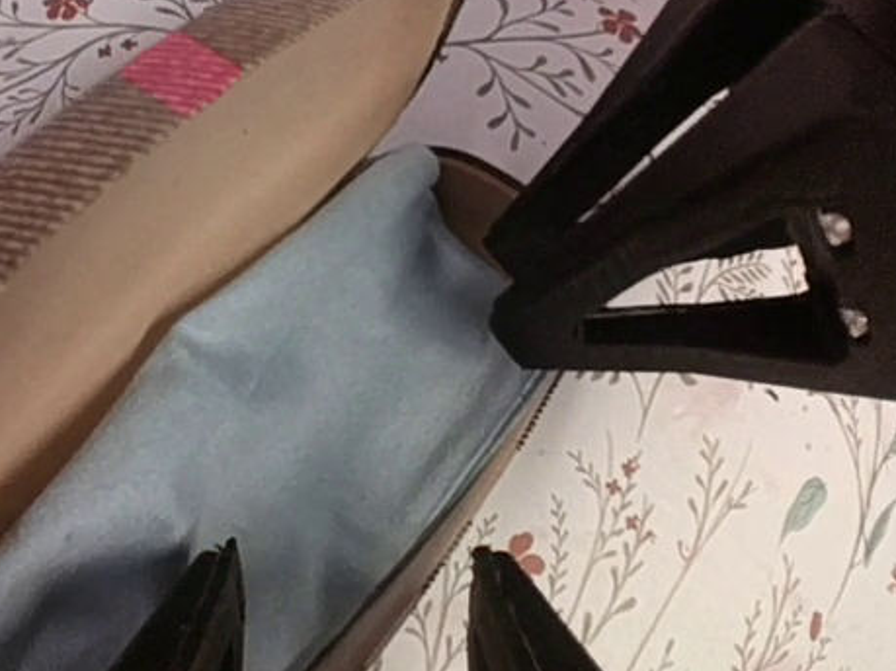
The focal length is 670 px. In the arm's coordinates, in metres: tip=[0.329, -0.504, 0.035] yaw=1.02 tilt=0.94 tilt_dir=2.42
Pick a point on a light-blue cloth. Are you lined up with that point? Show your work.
Light-blue cloth: pixel (317, 410)
Where the gripper would land, going straight down: (329, 577)
Error right in the image ≈ -0.003 m
Error up in the image ≈ 0.031 m
Image right, in the arm's axes = (cos(yaw), sin(yaw)) = (cos(1.02), sin(1.02)) = (0.523, 0.852)
Image up, in the arm's axes = (-sin(yaw), cos(yaw)) = (-0.852, 0.523)
Move = error right · image right + error up · image up = -0.003 · (0.523, 0.852) + 0.031 · (-0.852, 0.523) = (-0.028, 0.014) m
New position = tip + move = (0.329, -0.504) + (-0.028, 0.014) = (0.301, -0.490) m
Length of the move = √((-0.028)² + 0.014²) = 0.031 m
Lined up (within 0.02 m)? 0.031 ≥ 0.02, so no
